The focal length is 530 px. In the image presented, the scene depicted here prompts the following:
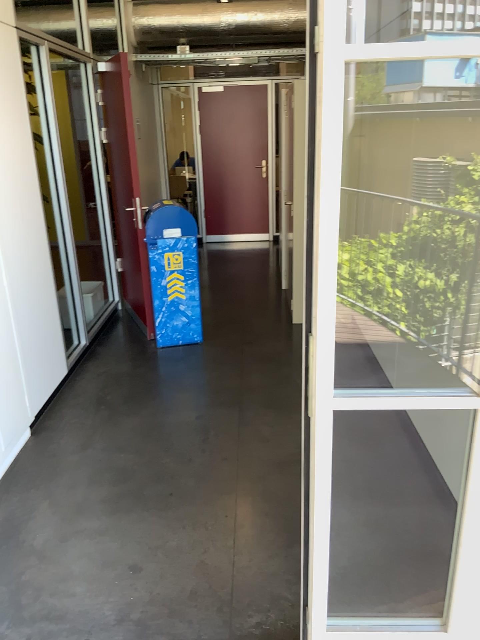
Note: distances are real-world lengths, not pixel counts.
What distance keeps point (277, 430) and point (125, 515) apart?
979 millimetres

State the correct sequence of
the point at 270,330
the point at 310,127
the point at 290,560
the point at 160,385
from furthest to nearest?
the point at 270,330 > the point at 160,385 > the point at 290,560 > the point at 310,127

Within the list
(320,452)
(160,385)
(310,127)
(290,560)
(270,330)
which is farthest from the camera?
(270,330)

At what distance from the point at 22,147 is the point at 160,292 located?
1.49m

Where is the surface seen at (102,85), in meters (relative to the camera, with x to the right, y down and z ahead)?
(-1.15, -1.91, 4.49)

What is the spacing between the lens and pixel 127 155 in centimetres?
379

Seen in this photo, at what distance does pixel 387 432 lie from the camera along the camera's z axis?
9.28 ft

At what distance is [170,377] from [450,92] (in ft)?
7.78

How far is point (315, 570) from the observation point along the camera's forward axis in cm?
148

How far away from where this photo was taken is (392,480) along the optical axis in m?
2.45

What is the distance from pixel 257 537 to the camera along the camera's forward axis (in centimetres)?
219

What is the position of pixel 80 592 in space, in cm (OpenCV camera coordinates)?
(-58, 102, 196)

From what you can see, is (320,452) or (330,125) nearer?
(330,125)

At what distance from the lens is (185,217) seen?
3920 millimetres

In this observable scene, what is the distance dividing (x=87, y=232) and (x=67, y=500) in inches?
113

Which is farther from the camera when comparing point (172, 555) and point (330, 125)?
point (172, 555)

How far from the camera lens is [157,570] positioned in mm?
2045

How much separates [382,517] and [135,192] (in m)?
2.78

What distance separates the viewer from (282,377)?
11.6 feet

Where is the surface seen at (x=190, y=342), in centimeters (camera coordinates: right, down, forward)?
(-38, 23, 414)

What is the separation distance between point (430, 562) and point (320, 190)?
1.60 meters

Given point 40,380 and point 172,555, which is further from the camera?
point 40,380

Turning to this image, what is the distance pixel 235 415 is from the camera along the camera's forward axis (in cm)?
313
